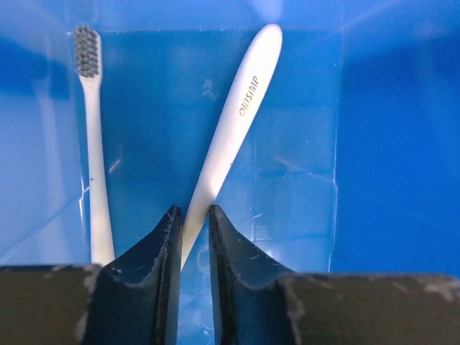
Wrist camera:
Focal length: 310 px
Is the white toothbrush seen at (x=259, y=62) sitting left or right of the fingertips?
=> right
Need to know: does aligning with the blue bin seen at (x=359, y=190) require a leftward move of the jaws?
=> no
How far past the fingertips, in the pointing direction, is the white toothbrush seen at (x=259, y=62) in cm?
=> 4.0 centimeters
